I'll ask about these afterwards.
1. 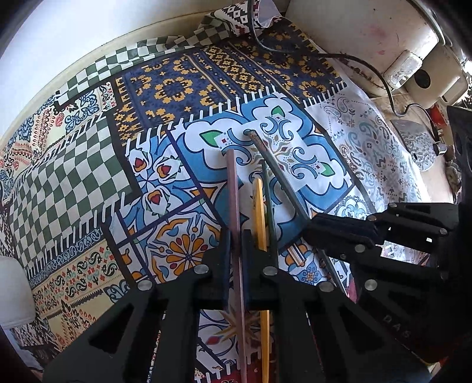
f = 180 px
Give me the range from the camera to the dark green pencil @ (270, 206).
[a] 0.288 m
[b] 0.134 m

b

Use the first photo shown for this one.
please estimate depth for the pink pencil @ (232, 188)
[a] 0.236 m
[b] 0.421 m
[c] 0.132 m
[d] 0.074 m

c

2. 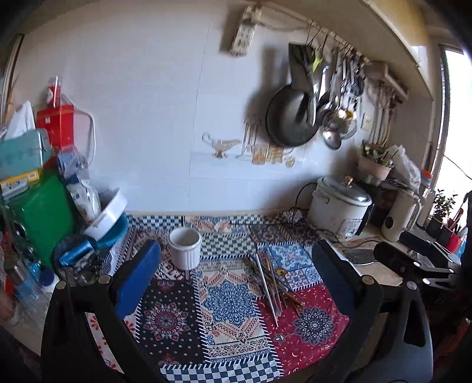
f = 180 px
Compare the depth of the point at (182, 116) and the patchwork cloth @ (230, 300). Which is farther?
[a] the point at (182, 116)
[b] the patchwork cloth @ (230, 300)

a

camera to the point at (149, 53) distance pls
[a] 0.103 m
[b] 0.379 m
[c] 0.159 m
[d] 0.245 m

b

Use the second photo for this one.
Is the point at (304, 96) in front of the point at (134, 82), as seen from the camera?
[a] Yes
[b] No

b

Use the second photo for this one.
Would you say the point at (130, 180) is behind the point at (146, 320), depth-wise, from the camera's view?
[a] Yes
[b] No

a

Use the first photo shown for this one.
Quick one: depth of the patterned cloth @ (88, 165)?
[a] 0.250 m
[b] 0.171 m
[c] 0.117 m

c

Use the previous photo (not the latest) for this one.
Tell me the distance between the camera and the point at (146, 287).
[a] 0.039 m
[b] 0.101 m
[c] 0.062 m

c

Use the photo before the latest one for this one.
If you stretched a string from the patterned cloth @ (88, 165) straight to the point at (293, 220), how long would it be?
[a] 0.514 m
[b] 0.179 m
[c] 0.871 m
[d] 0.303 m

b

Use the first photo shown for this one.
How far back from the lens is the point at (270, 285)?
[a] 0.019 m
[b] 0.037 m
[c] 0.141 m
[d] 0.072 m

d

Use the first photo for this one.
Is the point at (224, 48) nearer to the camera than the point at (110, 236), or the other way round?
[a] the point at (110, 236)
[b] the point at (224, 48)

a

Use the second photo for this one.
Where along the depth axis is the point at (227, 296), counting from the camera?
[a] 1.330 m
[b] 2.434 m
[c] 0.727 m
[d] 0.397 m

d

